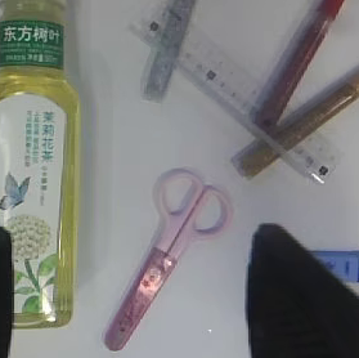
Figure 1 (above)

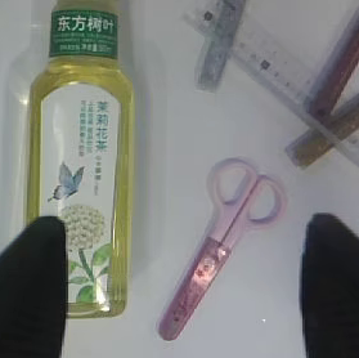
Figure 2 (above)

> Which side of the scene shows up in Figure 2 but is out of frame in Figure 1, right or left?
left
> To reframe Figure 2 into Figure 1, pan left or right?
right
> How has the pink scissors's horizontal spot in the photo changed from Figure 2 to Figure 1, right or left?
left
